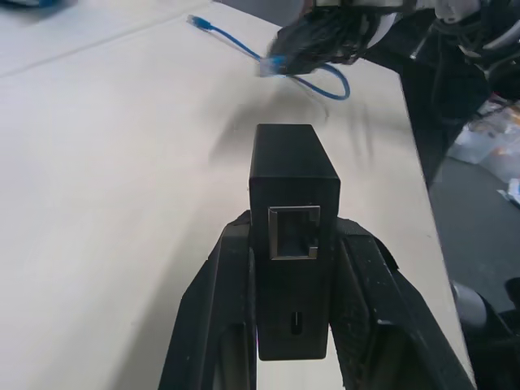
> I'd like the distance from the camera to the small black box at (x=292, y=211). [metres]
About 0.072 m.
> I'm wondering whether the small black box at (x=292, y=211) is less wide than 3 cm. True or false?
True.
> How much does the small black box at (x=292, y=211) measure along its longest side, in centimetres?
About 7.2 cm.
